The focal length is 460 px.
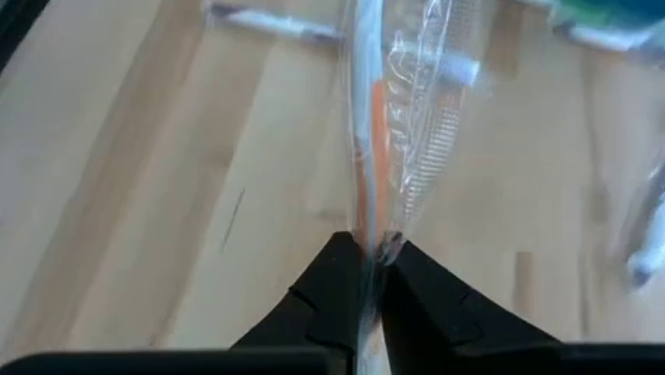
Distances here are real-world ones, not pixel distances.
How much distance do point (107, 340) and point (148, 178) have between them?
8.4cm

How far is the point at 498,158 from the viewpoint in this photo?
300 mm

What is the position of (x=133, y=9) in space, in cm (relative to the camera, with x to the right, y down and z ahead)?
(-12.8, -11.4, 29.2)

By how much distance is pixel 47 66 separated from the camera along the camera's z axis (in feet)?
0.868

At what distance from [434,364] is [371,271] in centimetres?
3.3

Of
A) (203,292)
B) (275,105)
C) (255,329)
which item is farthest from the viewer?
(275,105)

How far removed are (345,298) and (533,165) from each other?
267 millimetres

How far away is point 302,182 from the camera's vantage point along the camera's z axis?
0.878 ft

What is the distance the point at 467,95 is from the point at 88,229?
9.76 inches

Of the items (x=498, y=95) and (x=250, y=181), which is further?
(x=498, y=95)

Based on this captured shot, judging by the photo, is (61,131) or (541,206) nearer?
(61,131)

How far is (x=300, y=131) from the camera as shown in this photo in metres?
0.280

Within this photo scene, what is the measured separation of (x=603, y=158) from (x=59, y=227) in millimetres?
340

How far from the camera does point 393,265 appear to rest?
87 mm

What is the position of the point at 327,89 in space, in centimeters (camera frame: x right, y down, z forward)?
(-0.3, -6.3, 29.6)

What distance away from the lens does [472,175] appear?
291 millimetres

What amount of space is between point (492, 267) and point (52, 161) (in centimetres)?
25.2

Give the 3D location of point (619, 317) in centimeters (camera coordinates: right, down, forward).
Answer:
(17.0, 7.7, 27.2)

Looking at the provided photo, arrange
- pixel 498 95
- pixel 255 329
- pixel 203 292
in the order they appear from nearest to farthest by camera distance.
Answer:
pixel 255 329 → pixel 203 292 → pixel 498 95

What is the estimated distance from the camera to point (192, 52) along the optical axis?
0.287 m

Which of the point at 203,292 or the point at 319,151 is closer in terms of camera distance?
the point at 203,292

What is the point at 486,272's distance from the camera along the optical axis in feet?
0.878

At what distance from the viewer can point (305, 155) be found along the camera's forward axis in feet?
0.901
